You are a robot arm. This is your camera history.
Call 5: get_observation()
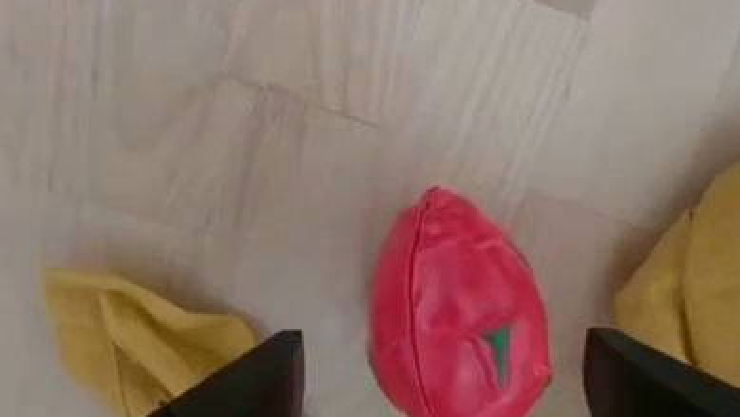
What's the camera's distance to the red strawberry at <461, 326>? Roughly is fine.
145 millimetres
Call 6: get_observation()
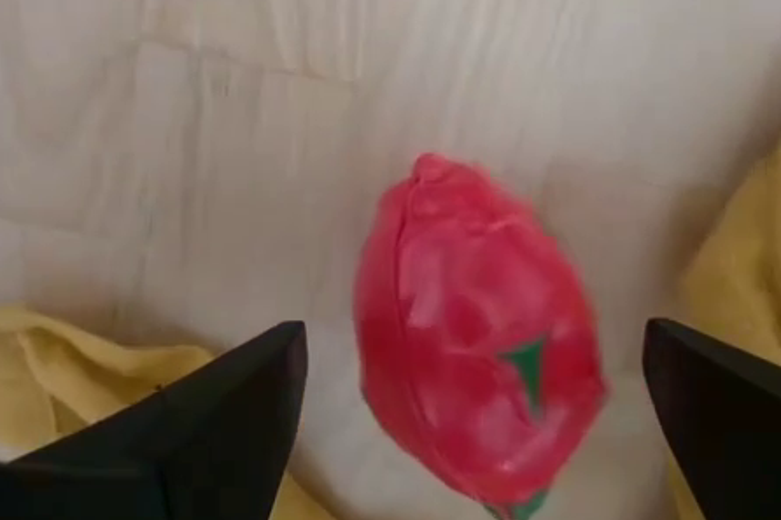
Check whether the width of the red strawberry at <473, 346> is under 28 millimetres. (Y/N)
N
